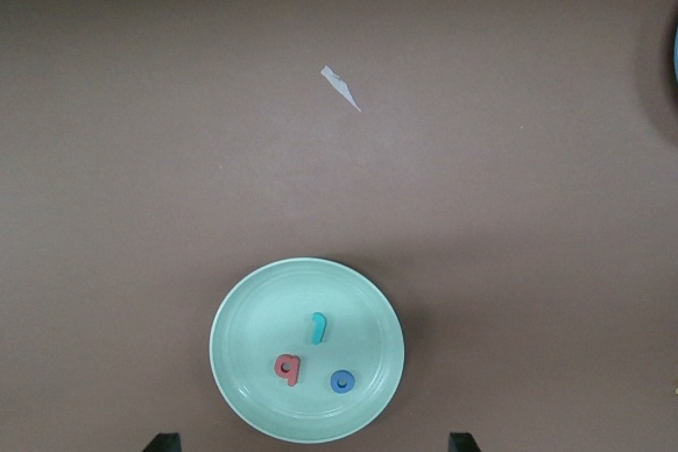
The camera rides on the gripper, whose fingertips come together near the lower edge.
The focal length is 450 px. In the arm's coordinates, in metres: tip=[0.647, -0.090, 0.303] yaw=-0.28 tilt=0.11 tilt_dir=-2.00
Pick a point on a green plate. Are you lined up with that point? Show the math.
Green plate: pixel (265, 322)
Where the gripper would land: (339, 276)
Gap right in the image: about -0.079 m
Gap up in the image: about -0.049 m
Image right, in the arm's axes = (cos(yaw), sin(yaw)) = (cos(-0.28), sin(-0.28)) = (0.961, -0.276)
Image up, in the arm's axes = (-sin(yaw), cos(yaw)) = (0.276, 0.961)
Move = gap right * image right + gap up * image up = -0.079 * (0.961, -0.276) + (-0.049) * (0.276, 0.961) = (-0.089, -0.025) m
New position = tip + move = (0.647, -0.090) + (-0.089, -0.025) = (0.558, -0.115) m
Distance to move = sqrt((-0.089)^2 + (-0.025)^2) = 0.092 m
Lined up (within 0.02 m)? 0.092 >= 0.02, so no
